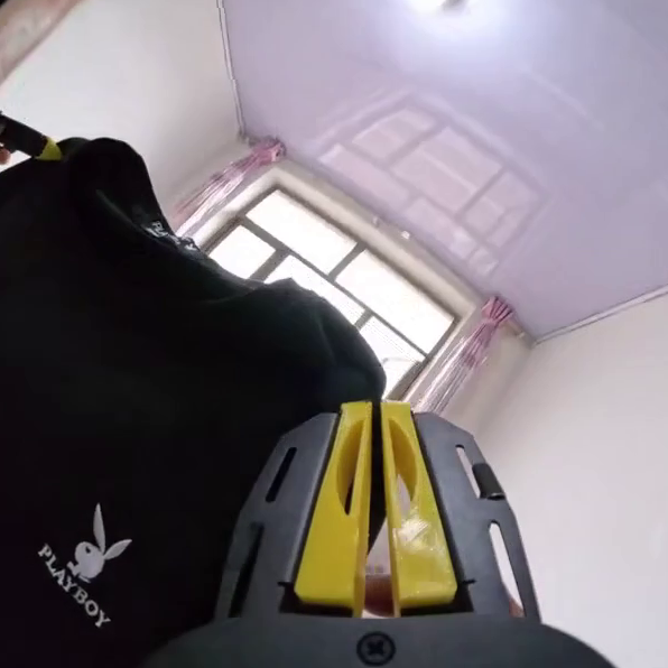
(1) Need the closer of the point at (485, 393) and the point at (414, 314) to the camera. Answer in a sentence.
Solution: Between the point at (414, 314) and the point at (485, 393), the nearer to the camera turns out to be the point at (485, 393).
(2) Find the distance between the point at (278, 265) and the camera. (Unit: m) Answer in a sentence.
Solution: From the viewpoint of this photo, the point at (278, 265) is 3.96 meters away.
(3) Report the depth value at the point at (269, 231). (Unit: m) Answer in a sentence.
Solution: The image puts the point at (269, 231) at a depth of 4.05 meters.
(4) Camera-wise, the point at (492, 364) or the point at (223, 246), which is closer? Answer in a sentence.
Solution: Of the two, the point at (492, 364) and the point at (223, 246), the one nearest the camera is the point at (492, 364).
(5) How far off is the point at (345, 201) from whoever took this picture? (Unit: m) Answer in a sentence.
Solution: From the viewpoint of this photo, the point at (345, 201) is 3.74 meters away.
